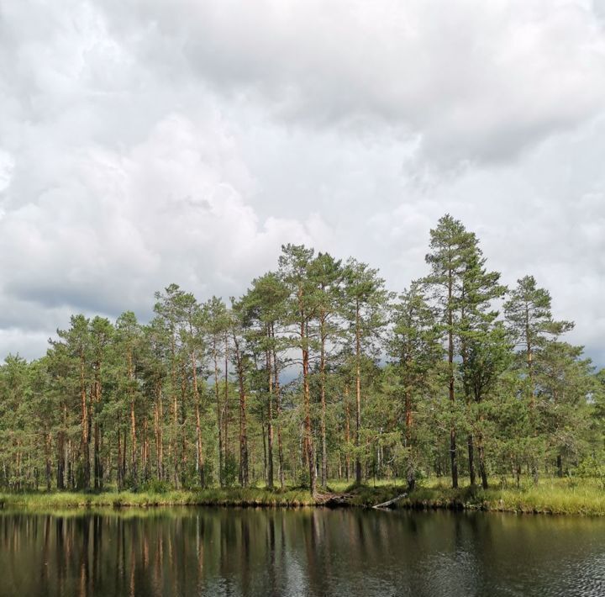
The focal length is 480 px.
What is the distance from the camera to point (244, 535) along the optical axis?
30.5 m

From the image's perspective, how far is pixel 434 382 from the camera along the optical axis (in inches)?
1528

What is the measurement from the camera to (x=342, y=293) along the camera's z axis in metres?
48.2

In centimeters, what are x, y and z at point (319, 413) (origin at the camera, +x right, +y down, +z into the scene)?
(148, 986, 4112)

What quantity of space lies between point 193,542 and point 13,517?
27205 millimetres

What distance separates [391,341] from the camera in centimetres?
4053

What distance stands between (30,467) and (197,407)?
34202mm

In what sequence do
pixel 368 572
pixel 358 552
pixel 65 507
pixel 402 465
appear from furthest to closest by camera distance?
pixel 65 507
pixel 402 465
pixel 358 552
pixel 368 572

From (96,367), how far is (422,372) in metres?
38.4

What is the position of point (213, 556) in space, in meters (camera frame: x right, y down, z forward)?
(-4.62, 13.30, 24.72)

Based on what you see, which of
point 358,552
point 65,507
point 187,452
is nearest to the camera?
point 358,552

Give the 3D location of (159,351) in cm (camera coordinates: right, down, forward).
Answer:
(-1647, 604, 5503)

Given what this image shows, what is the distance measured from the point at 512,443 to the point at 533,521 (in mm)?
5259

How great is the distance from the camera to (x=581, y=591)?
53.4 ft

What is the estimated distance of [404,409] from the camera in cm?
4034

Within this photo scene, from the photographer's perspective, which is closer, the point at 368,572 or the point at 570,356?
the point at 368,572

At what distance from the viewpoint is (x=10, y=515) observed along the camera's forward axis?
4669cm

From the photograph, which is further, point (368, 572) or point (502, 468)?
point (502, 468)

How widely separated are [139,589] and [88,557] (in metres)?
8.62

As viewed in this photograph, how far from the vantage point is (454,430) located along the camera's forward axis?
122 feet

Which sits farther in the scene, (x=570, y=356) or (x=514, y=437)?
(x=570, y=356)

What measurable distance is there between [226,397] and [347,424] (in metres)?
16.3

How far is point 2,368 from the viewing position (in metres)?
72.0
